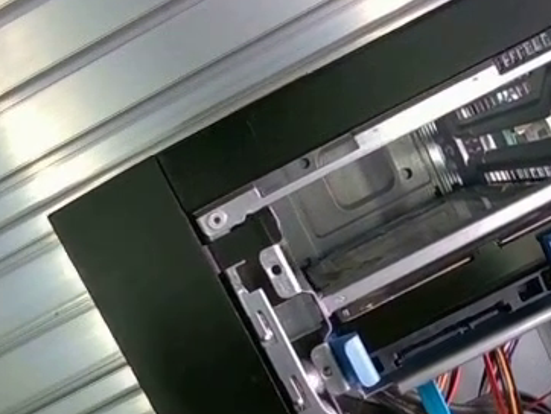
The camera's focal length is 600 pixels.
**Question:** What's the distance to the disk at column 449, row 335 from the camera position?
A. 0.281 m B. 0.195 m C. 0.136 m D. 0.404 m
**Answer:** B.

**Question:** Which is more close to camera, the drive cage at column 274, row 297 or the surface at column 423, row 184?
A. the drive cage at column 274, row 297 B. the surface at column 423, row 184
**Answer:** A.

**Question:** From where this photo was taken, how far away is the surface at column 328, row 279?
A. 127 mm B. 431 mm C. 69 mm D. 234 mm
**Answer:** D.

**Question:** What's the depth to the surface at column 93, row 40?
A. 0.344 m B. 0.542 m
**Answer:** A.

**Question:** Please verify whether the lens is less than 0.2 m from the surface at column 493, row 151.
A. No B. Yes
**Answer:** A.

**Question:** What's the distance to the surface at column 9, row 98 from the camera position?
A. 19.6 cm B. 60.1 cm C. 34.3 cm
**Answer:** C.

